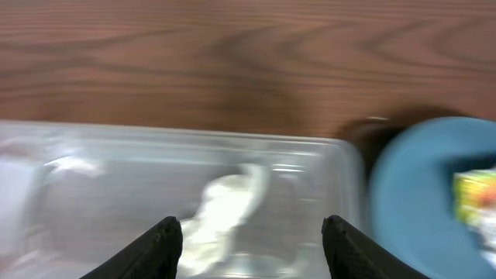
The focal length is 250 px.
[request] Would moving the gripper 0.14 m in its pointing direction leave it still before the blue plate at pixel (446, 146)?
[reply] yep
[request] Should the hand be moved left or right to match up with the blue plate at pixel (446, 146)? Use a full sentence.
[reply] The blue plate at pixel (446, 146) is positioned to the gripper's right.
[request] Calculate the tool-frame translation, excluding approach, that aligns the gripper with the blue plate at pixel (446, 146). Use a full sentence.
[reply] Aligning the claw with the blue plate at pixel (446, 146) in the end effector's frame takes 0.219 m right and 0.056 m down.
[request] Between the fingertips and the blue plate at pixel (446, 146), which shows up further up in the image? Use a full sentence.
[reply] In the image, the blue plate at pixel (446, 146) appears further up.
